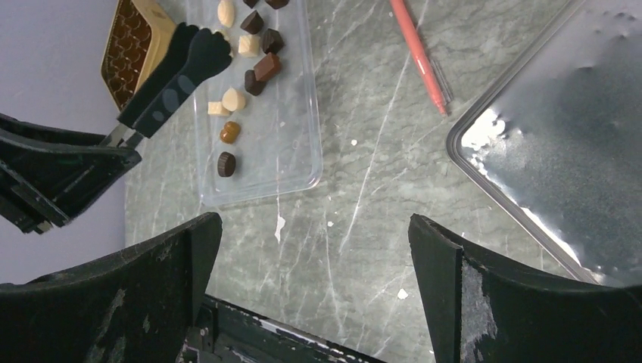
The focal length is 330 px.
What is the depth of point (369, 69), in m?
0.337
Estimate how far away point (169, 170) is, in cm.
60.4
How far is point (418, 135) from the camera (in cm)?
30.5
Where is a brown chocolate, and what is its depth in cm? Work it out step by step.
Location: (268, 66)
Edges: (256, 78), (279, 58)
Size in pixels = sqrt((279 - 256)^2 + (78 - 58)^2) = 30 px
Real size: about 3.9 cm
Depth = focal length * real size / size in pixels = 330 * 3.9 / 30 = 42.9 cm
